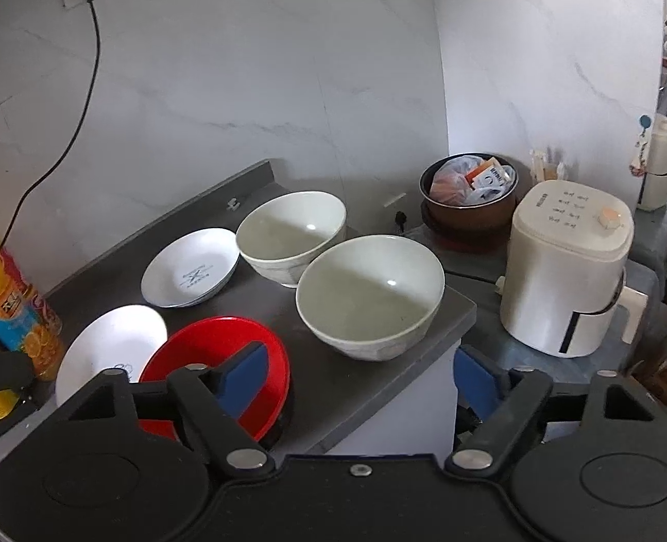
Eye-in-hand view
Quick one: depth of pixel (x=155, y=372)? Tell me briefly.

Maybe 36.5cm.

Kindly provide the distance between pixel (x=431, y=383) and pixel (x=301, y=177). Tell me briefly.

Somewhere around 54.2cm.

Depth check: which is nearer the camera, pixel (x=491, y=131) or pixel (x=431, y=383)? Tell me briefly.

Pixel (x=431, y=383) is closer to the camera.

From the camera, how far is pixel (x=312, y=63)? Tell me briefly.

Somewhere near 70.7cm.

So is pixel (x=260, y=337) further from the camera than 16cm, would you say?

yes

